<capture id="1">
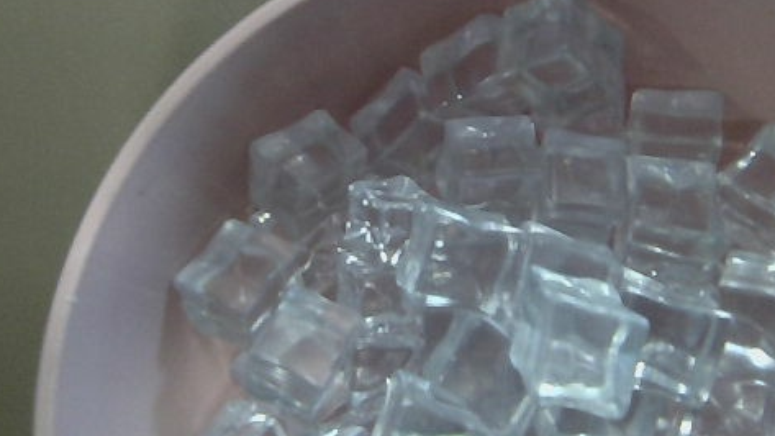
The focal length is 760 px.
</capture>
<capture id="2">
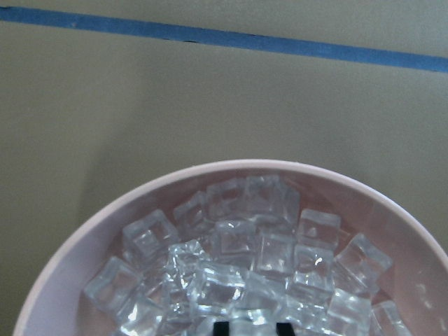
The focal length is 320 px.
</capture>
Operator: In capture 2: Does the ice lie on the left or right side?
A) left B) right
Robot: B) right
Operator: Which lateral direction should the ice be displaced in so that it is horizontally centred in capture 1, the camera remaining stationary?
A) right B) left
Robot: A) right
